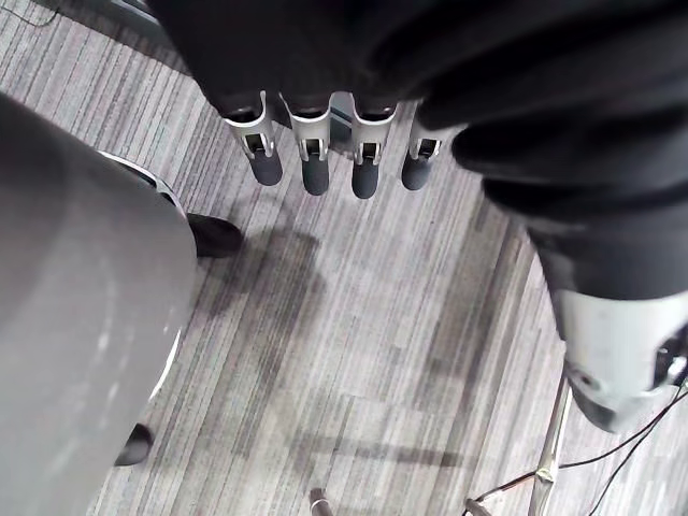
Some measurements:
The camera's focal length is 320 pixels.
The direct distance between the carpet floor at <355, 354> and the spot at <15, 323> works out to 57.9 cm.
For the spot at <202, 178> versus the carpet floor at <355, 354>, the deeper object is the carpet floor at <355, 354>.
The spot at <157, 443> and the spot at <244, 105> differ in depth, and the closer of them is the spot at <244, 105>.
Looking through the camera, the spot at <51, 262> is about 11.6 cm away.
The camera is separated from the spot at <292, 386> by 61.4 cm.
The spot at <15, 323> is at a depth of 10.5 cm.
The 3D distance between the spot at <51, 262> and the spot at <292, 386> comes to 54.6 cm.
